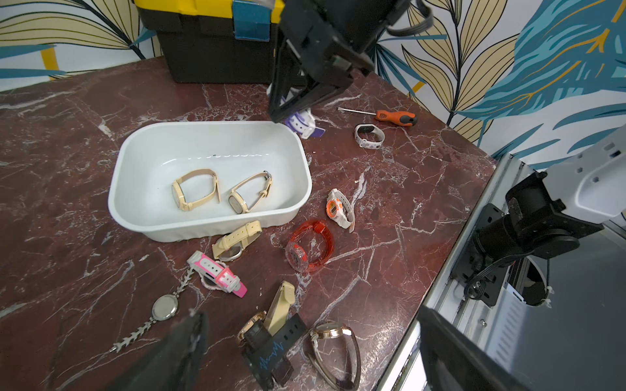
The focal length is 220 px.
Reading the image from its top edge downward, does the pink watch at (x=212, y=269) come before the beige watch at (x=183, y=205)? No
If I nudge the pink watch at (x=212, y=269) horizontally to increase its separation from the gripper, does it move right or left? Left
Should a planner that only sees the left half of the picture be able to grasp the pink watch at (x=212, y=269)? Yes
